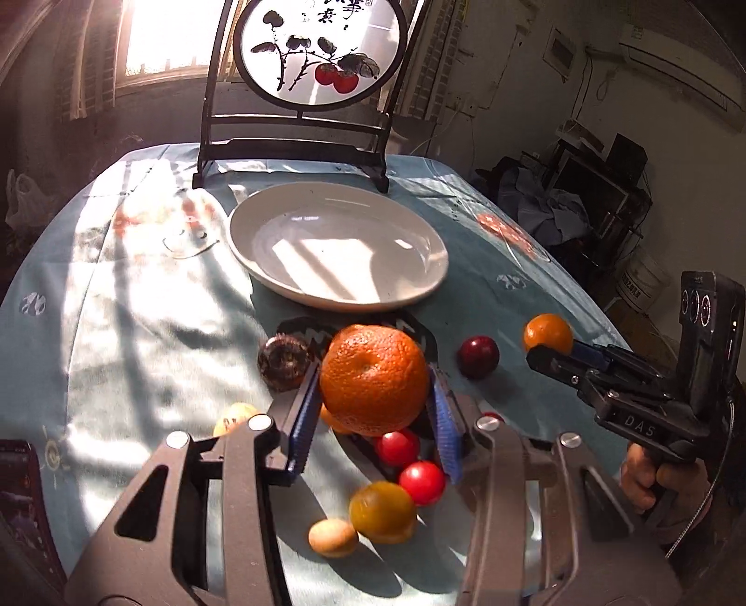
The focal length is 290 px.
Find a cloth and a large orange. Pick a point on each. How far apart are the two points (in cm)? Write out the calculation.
Cloth: pixel (553, 215), depth ≈ 100.0 cm
Large orange: pixel (374, 382), depth ≈ 9.6 cm
Gap in the image plane ≈ 84.0 cm
Depth gap = 100.0 − 9.6 = 90.4 cm
Distance = √(gap in the image plane² + depth gap²) = √(84.0² + 90.4²) = 123.4 cm
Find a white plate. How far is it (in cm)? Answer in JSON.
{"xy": [335, 247], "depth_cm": 33.3}
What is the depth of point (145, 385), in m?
0.15
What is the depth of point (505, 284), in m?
0.36
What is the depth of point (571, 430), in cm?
21.4
